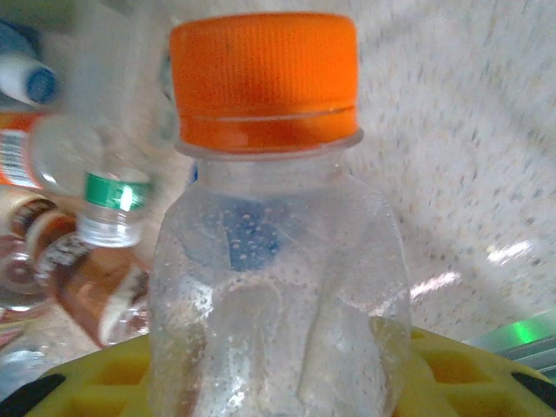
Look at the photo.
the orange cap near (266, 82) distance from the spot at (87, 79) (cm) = 26
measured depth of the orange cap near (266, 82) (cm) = 6
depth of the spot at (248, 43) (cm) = 6
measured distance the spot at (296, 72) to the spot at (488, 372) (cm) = 7
